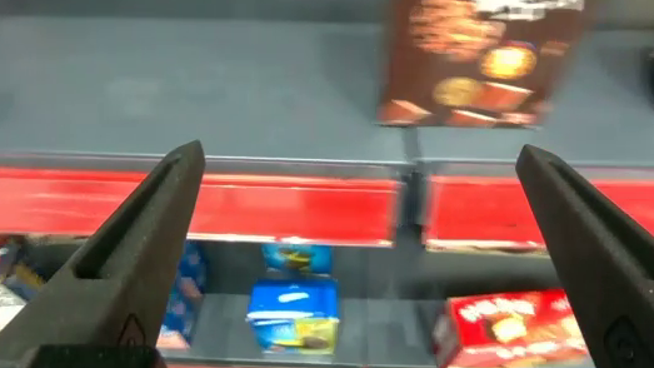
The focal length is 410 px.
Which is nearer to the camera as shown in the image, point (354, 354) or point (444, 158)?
point (444, 158)

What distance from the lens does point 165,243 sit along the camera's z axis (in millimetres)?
95

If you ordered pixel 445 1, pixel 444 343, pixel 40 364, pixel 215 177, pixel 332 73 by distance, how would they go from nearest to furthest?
1. pixel 40 364
2. pixel 445 1
3. pixel 215 177
4. pixel 332 73
5. pixel 444 343

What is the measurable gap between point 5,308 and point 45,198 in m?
0.39

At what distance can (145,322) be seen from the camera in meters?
0.09

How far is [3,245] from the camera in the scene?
1.624 ft

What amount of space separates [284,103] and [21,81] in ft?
0.58

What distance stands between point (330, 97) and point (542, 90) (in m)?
0.12

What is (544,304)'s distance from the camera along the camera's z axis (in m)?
0.47

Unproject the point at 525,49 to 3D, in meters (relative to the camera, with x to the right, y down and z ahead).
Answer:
(0.094, -0.063, 0.188)

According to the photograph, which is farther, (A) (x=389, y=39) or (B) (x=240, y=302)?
(B) (x=240, y=302)

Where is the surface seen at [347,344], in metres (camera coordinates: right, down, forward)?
(0.028, 0.223, 0.573)

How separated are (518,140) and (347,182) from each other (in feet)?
0.33

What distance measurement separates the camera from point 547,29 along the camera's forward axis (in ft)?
0.58

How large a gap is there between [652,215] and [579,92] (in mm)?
84

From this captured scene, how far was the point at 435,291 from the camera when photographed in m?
0.61

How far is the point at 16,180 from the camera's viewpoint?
0.739 feet

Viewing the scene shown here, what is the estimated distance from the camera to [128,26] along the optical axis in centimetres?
30.6

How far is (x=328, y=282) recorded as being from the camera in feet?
1.59

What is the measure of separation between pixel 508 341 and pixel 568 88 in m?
0.32

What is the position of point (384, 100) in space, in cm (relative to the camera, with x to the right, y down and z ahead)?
(3.1, -4.5, 21.7)

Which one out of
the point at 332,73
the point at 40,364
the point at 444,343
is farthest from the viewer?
the point at 444,343

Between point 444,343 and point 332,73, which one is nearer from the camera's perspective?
point 332,73
